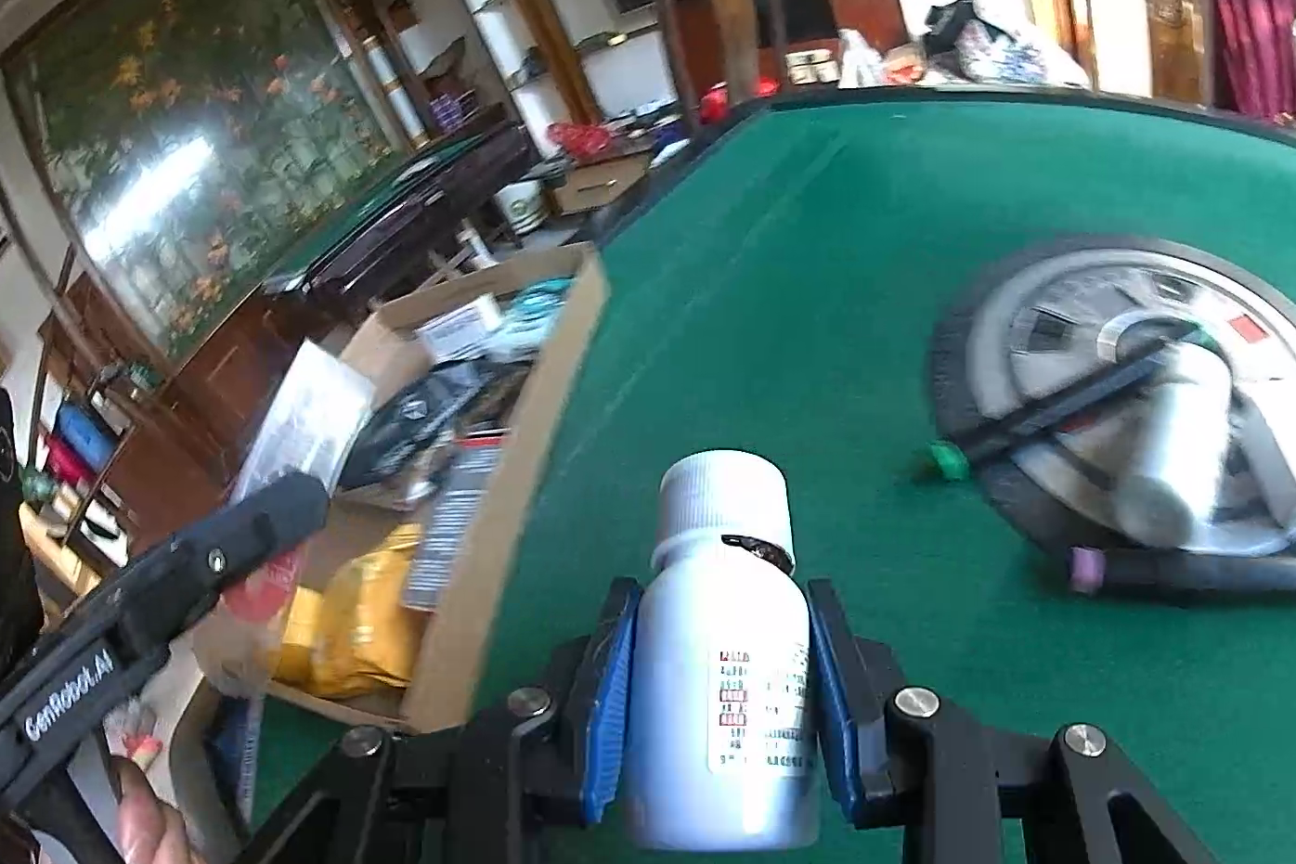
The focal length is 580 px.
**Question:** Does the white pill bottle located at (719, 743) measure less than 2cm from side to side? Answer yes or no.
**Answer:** no

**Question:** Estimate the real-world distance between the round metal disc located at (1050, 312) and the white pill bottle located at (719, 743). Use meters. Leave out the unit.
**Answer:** 0.251

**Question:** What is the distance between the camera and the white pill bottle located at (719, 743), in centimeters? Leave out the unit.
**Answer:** 8.4

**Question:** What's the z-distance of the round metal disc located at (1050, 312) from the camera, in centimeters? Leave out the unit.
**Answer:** 24.1

